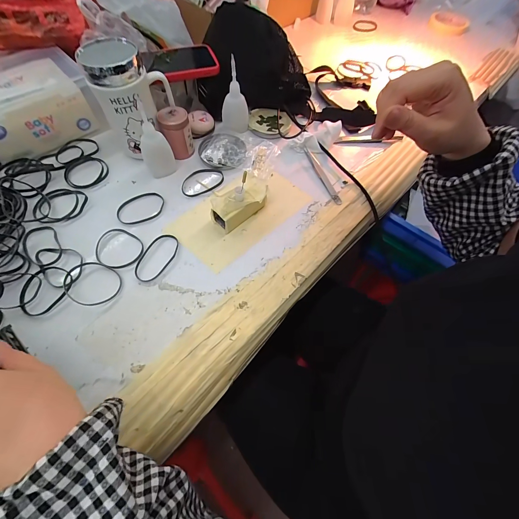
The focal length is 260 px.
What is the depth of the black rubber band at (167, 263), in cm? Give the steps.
Edge pixels: (174, 236), (138, 280)
True size parallel to the image plane ≈ 7.6 cm
Size in pixels = √((174 - 138)² + (280 - 236)²) = 57 px
Distance from the camera = focal length × true size / size in pixels = 260 × 7.6 / 57 = 34.7 cm
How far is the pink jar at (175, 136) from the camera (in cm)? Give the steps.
Edge pixels: (169, 106), (182, 160)
True size parallel to the image plane ≈ 8.9 cm
Size in pixels = √((182 - 169)² + (160 - 106)²) = 56 px
Distance from the camera = focal length × true size / size in pixels = 260 × 8.9 / 56 = 41.3 cm
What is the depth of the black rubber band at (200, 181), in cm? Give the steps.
Edge pixels: (181, 189), (223, 174)
True size parallel to the image plane ≈ 7.1 cm
Size in pixels = √((223 - 181)² + (189 - 174)²) = 45 px
Distance from the camera = focal length × true size / size in pixels = 260 × 7.1 / 45 = 41.0 cm
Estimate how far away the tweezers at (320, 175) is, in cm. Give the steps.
Edge pixels: (304, 146), (340, 204)
True size parallel to the image plane ≈ 11.1 cm
Size in pixels = √((340 - 304)² + (204 - 146)²) = 68 px
Distance from the camera = focal length × true size / size in pixels = 260 × 11.1 / 68 = 42.4 cm
